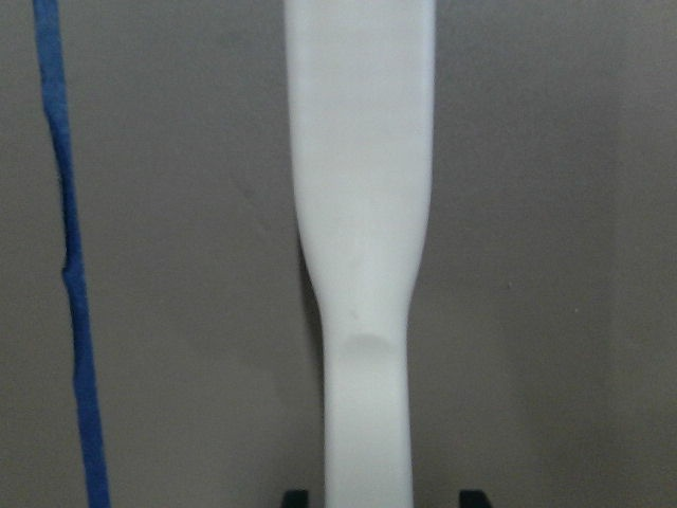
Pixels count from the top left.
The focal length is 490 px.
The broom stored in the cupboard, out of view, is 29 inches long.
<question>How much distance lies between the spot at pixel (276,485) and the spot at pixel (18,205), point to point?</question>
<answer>15.8 cm</answer>
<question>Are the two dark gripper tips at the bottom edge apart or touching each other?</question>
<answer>Apart, so it looks open</answer>
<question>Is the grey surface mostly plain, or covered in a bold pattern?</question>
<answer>Mostly plain</answer>
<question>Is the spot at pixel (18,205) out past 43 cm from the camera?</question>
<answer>No</answer>
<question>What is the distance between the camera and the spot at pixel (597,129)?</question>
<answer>18.5 cm</answer>
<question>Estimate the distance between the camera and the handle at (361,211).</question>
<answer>17.7 cm</answer>
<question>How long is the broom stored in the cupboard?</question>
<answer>The broom in the cupboard is 29 inches long.</answer>
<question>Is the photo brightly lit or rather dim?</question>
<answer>Rather dim</answer>
